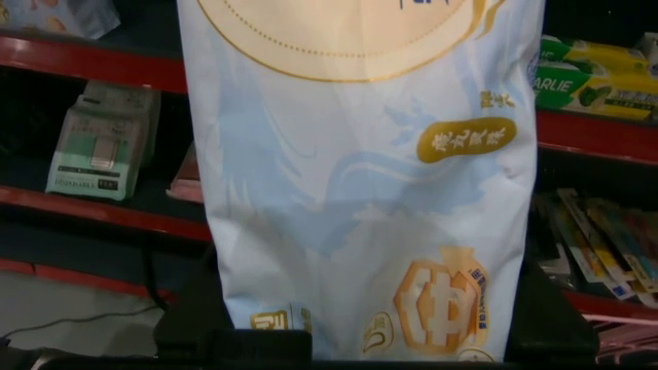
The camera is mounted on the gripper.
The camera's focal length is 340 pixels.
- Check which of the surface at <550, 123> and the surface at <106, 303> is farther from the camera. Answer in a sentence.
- Comparing how far the surface at <550, 123> and the surface at <106, 303> are from the camera, the farther is the surface at <106, 303>.
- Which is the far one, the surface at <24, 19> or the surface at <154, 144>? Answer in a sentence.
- Out of the surface at <24, 19> and the surface at <154, 144>, the one further from the camera is the surface at <154, 144>.
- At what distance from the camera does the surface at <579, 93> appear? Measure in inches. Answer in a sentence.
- The camera sees the surface at <579, 93> at a depth of 13.9 inches.
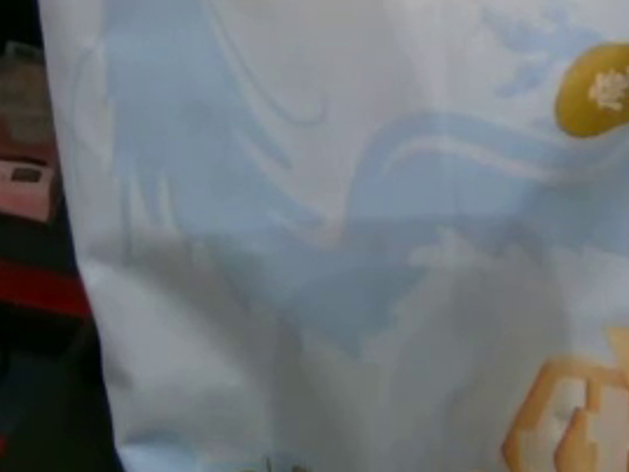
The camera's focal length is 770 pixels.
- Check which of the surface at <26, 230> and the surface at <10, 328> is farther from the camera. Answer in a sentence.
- Comparing how far the surface at <26, 230> and the surface at <10, 328> are from the camera, the farther is the surface at <10, 328>.
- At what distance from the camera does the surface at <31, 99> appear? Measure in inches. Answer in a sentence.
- The camera sees the surface at <31, 99> at a depth of 31.4 inches.
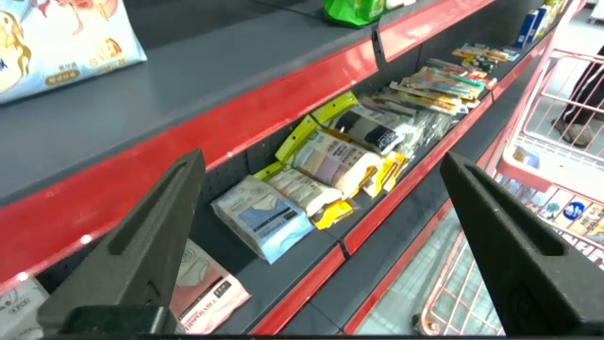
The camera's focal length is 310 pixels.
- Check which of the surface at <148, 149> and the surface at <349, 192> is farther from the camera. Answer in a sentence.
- Comparing how far the surface at <148, 149> and the surface at <349, 192> are from the camera, the farther is the surface at <349, 192>.
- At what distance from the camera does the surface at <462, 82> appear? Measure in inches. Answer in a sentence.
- The camera sees the surface at <462, 82> at a depth of 40.8 inches.
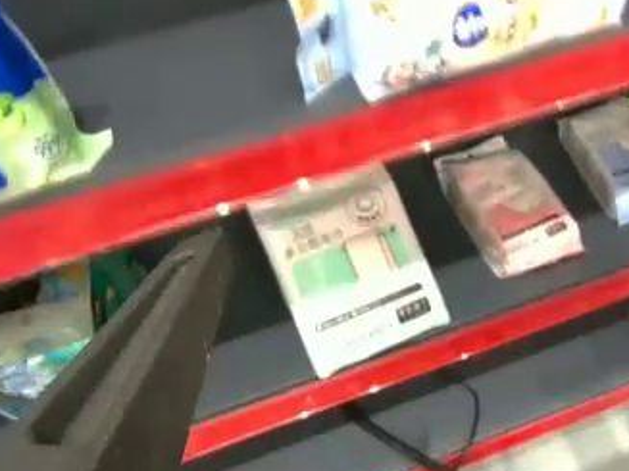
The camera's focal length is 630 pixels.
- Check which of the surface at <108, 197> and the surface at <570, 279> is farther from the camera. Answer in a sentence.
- Comparing how far the surface at <108, 197> and the surface at <570, 279> are from the camera, the farther is the surface at <570, 279>.
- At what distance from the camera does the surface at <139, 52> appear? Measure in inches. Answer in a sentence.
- The camera sees the surface at <139, 52> at a depth of 19.9 inches.
